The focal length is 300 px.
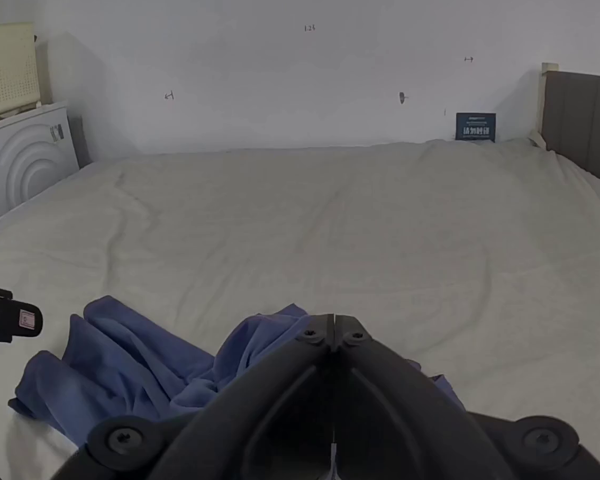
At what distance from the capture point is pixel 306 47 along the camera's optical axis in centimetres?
95.0

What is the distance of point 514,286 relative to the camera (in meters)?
0.350

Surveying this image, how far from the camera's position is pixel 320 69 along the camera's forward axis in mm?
983

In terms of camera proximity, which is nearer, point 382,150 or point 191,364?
point 191,364

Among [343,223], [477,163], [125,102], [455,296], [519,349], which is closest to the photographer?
[519,349]

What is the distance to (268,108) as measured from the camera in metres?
1.094

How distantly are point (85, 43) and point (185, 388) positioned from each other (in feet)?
5.465

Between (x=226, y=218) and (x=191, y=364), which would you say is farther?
(x=226, y=218)

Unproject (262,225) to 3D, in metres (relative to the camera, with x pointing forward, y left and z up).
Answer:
(0.577, 0.073, 0.026)

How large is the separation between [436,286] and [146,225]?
1.901 feet

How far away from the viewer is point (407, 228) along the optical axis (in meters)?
0.516

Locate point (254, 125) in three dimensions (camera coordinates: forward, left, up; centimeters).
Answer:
(114.0, 18.9, 45.1)

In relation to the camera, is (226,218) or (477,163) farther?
(477,163)

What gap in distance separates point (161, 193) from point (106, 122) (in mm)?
899

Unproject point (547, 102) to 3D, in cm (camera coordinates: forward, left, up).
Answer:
(76.1, -90.6, 46.7)

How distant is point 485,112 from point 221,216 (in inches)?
40.95

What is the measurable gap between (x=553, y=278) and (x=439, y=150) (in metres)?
0.676

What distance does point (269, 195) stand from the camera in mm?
705

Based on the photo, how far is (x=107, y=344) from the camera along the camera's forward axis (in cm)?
28.7

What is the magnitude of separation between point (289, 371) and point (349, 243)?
431 millimetres

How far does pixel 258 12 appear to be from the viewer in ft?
2.958

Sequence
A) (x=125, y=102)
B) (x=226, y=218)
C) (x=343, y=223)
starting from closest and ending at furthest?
(x=343, y=223) → (x=226, y=218) → (x=125, y=102)

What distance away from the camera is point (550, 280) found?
1.102 feet
